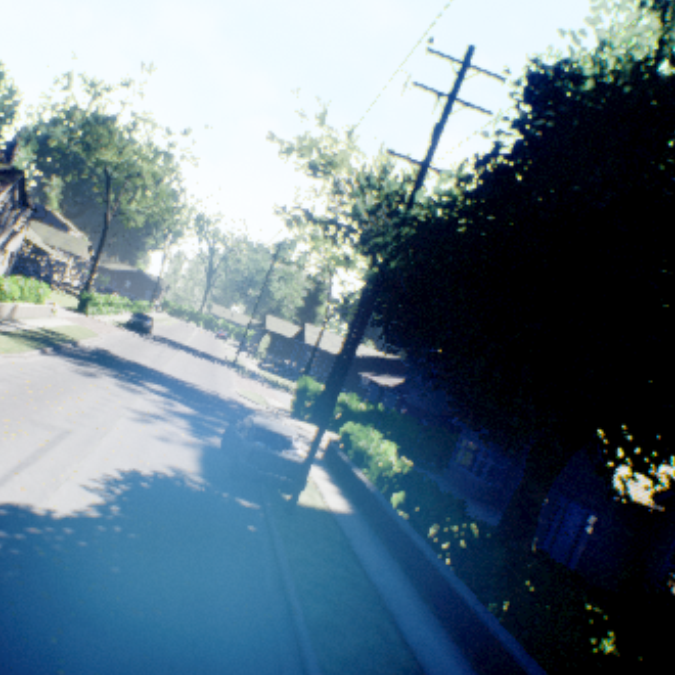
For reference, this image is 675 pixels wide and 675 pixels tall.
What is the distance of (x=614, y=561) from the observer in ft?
81.0

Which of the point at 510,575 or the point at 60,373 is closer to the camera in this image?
the point at 510,575

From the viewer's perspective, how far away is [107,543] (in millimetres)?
9976

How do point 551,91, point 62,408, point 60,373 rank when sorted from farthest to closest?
1. point 60,373
2. point 62,408
3. point 551,91

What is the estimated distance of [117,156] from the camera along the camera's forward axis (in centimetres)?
6000

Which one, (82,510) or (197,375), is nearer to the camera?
(82,510)

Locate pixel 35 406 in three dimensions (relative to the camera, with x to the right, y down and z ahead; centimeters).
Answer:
(-803, 185, 1620)

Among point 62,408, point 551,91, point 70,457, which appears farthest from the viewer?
point 62,408

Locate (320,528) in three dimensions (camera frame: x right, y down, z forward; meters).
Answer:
(-0.54, 4.64, 16.05)

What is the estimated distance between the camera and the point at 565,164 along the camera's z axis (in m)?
11.6

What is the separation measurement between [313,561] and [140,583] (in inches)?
193

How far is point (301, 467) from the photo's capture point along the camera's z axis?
52.8ft

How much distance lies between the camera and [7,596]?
7234 millimetres

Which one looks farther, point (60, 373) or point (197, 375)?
point (197, 375)

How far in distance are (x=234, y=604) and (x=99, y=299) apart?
150 ft

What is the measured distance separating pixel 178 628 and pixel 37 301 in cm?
3253

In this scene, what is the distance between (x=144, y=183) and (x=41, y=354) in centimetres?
4858

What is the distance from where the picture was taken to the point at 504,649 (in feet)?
37.2

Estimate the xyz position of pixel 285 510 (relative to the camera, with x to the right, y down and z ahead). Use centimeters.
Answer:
(-138, 424, 1603)

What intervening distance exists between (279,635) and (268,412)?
84.6ft

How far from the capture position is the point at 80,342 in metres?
32.1

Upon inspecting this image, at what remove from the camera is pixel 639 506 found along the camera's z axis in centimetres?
2423

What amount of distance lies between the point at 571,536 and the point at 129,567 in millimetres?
20691
